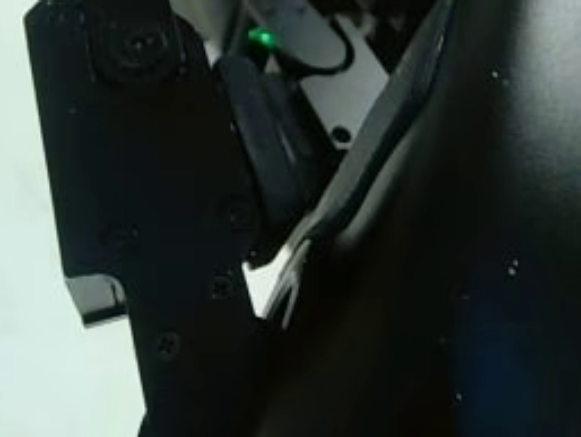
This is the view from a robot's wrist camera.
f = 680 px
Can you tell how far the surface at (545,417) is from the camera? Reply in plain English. Somewhere near 5.6 cm.
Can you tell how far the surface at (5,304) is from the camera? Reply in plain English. Somewhere near 33.3 cm.
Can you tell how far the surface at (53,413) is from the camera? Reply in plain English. Somewhere near 33.9 cm.
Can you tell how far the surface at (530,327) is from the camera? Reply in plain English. Somewhere near 5.7 cm.
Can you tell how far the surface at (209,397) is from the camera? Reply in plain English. Somewhere near 7.2 cm.
